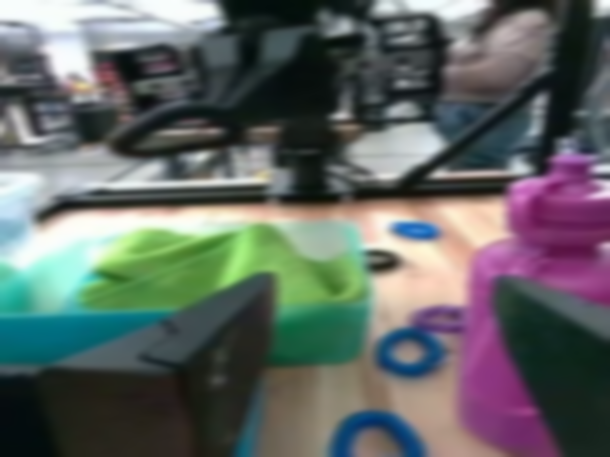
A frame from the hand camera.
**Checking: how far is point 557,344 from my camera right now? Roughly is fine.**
74 millimeters

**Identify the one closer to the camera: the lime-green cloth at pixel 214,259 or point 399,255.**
The lime-green cloth at pixel 214,259

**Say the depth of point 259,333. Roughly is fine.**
94 millimeters

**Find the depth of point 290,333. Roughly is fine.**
310 millimeters

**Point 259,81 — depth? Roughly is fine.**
236 millimeters

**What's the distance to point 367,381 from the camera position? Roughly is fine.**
310 millimeters

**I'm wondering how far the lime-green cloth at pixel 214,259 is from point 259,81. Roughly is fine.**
198 millimeters

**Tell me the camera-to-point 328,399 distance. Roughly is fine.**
296 millimeters

